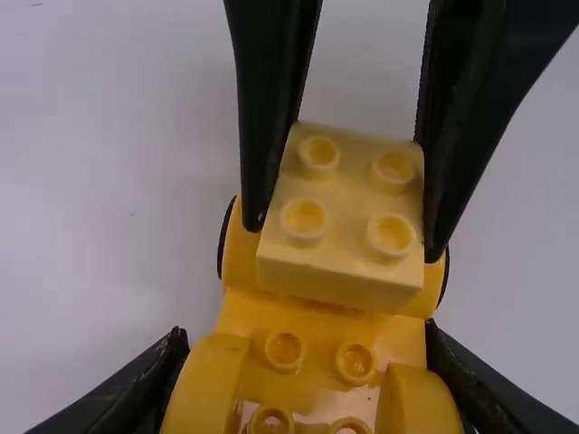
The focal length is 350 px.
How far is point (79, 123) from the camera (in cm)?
14.7
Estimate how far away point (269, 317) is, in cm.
8.9
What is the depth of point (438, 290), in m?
0.091
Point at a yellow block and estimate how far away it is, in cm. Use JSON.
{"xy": [340, 243], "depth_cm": 7.4}
